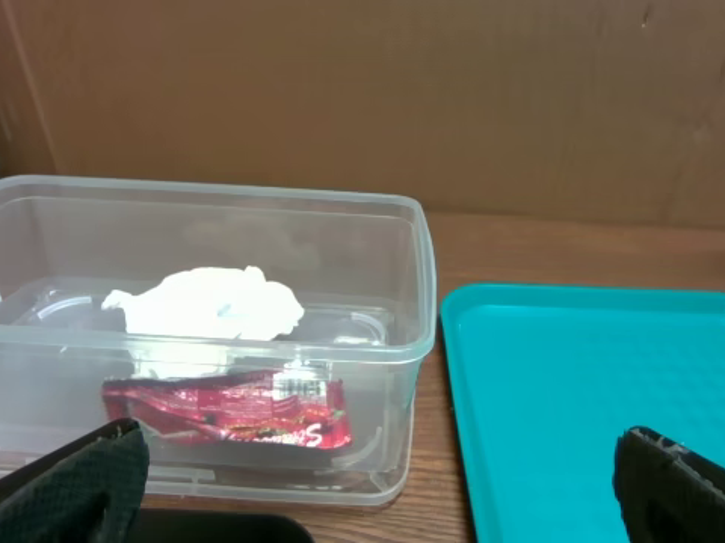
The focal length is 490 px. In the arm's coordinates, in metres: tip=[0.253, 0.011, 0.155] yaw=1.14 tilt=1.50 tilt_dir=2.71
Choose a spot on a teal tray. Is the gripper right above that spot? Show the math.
Teal tray: at (582, 362)
Where the gripper would land: below the image
Gap right in the image ≈ 0.162 m
Gap up in the image ≈ 0.224 m
Image right, in the arm's axes = (cos(yaw), sin(yaw)) = (cos(1.14), sin(1.14)) = (0.418, 0.909)
Image up, in the arm's axes = (-sin(yaw), cos(yaw)) = (-0.909, 0.418)
Move = gap right × image right + gap up × image up = 0.162 × (0.418, 0.909) + 0.224 × (-0.909, 0.418) = (-0.136, 0.241) m
New position = tip + move = (0.253, 0.011) + (-0.136, 0.241) = (0.117, 0.252) m
Length of the move = √((-0.136)² + 0.241²) = 0.277 m
Lined up (within 0.02 m)? 0.277 ≥ 0.02, so no
